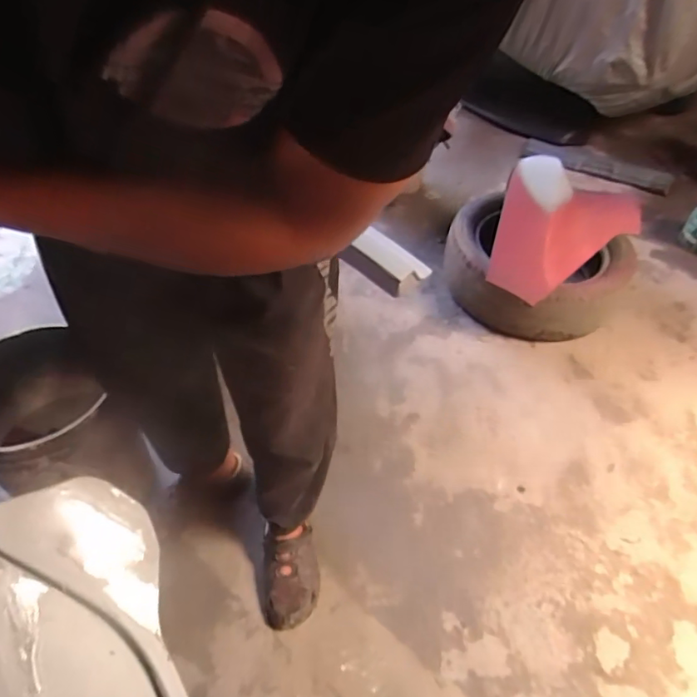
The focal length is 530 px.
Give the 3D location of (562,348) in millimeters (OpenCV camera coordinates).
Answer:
(628, -1, 1558)

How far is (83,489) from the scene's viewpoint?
34.0 cm

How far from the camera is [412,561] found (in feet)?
3.65

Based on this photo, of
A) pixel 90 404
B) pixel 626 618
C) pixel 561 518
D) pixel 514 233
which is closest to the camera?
pixel 90 404

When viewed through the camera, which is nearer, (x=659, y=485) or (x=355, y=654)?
(x=355, y=654)

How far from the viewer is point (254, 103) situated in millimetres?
274

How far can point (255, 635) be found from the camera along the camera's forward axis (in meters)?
1.02

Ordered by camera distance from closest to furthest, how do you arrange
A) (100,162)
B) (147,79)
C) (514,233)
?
1. (147,79)
2. (100,162)
3. (514,233)

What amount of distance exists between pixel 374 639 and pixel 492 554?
30.4 centimetres

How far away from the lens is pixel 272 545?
3.538 feet

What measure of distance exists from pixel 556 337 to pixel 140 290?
1.16m

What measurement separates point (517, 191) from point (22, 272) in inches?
61.22

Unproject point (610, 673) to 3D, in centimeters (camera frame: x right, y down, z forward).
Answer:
(48.3, 60.0, 98.1)

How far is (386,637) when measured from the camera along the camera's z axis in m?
1.01

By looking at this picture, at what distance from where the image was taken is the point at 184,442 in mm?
1162

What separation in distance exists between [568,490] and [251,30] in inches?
49.17

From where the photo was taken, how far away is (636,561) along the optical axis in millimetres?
1115

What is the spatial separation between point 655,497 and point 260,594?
0.90m

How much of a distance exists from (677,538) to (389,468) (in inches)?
24.75

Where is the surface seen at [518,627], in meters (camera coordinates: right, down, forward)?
(0.332, 0.545, 1.038)

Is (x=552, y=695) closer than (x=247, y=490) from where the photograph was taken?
Yes

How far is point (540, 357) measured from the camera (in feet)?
4.97

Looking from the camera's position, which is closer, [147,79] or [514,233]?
[147,79]
